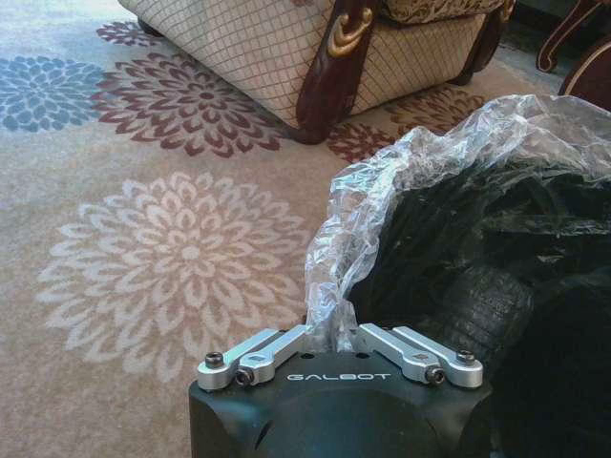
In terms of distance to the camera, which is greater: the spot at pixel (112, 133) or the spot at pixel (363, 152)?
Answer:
The spot at pixel (363, 152)
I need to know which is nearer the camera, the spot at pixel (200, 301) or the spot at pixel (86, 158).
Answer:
The spot at pixel (200, 301)
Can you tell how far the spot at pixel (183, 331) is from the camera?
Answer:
Around 555 mm
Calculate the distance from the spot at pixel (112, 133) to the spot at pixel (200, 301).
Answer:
Around 505 mm
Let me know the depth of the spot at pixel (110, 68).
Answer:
Around 1053 mm
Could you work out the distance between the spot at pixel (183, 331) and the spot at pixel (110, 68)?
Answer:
Around 878 mm
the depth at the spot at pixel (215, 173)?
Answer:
Around 817 mm
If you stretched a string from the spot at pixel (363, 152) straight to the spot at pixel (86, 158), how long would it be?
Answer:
Around 641 mm
